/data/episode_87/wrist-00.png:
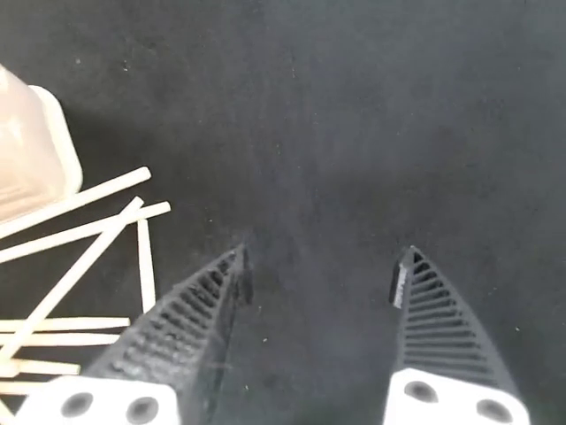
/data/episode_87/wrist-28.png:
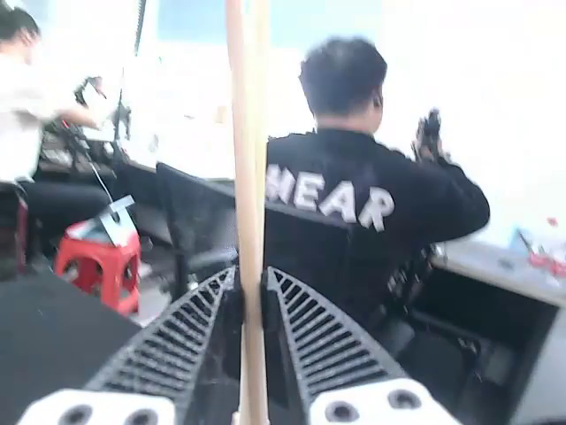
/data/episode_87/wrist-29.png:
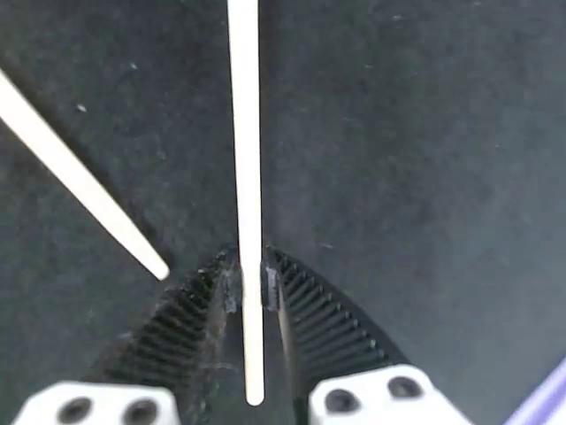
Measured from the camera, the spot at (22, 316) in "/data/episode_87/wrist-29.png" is 4.9 inches away.
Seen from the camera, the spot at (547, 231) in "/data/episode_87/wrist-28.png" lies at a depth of 52.5 inches.
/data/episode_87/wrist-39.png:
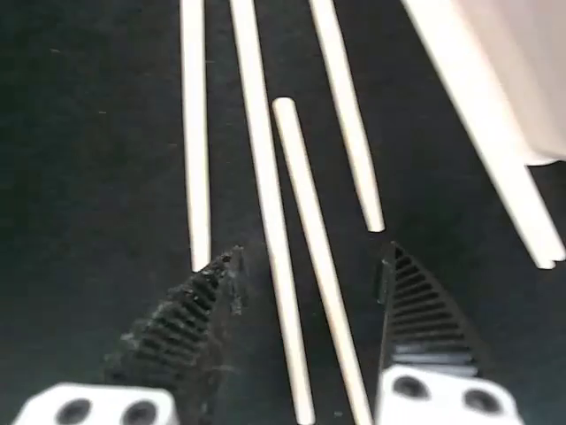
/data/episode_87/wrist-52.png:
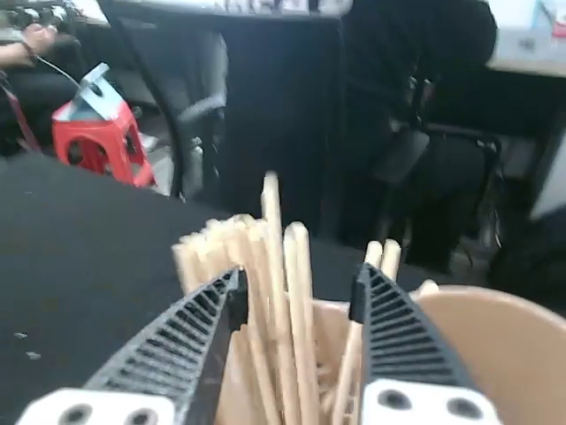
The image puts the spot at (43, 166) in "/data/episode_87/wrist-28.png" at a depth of 56.3 inches.
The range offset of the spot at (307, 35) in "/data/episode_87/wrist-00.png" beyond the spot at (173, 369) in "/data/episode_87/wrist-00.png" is 5.4 inches.
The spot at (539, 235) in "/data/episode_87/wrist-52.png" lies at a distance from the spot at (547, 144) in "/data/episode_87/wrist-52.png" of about 12.6 inches.
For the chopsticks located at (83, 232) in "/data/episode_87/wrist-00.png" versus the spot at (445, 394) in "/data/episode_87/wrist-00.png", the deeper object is the chopsticks located at (83, 232) in "/data/episode_87/wrist-00.png".
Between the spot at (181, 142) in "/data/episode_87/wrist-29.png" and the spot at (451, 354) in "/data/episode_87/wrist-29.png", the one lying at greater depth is the spot at (451, 354) in "/data/episode_87/wrist-29.png".
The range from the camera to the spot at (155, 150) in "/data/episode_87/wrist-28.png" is 69.4 inches.
